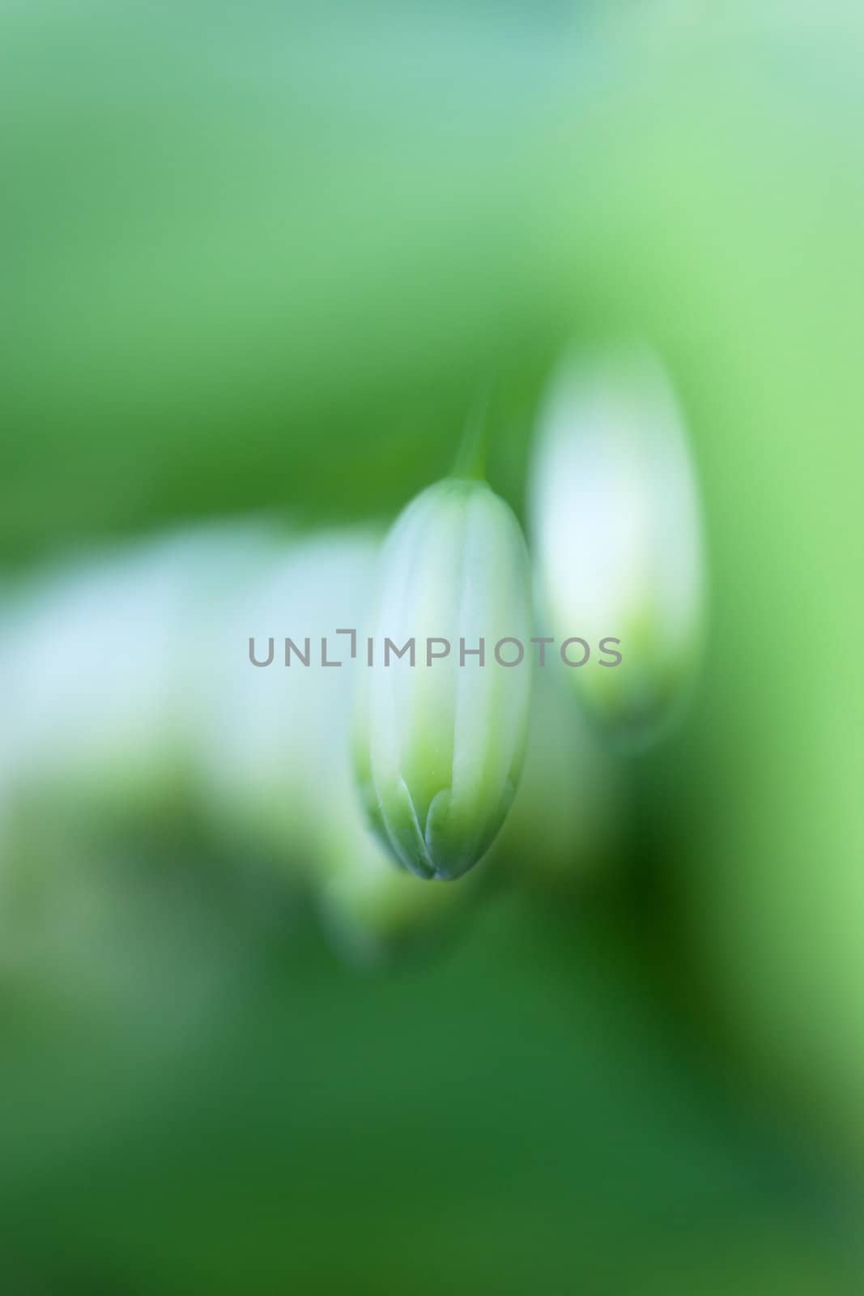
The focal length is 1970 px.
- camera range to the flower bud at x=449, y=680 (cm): 8.4
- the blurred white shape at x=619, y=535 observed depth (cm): 8.8
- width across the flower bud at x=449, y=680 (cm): 0.7
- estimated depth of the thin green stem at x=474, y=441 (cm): 9.2
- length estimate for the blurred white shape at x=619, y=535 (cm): 1.7
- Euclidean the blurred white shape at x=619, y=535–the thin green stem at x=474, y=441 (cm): 0.9
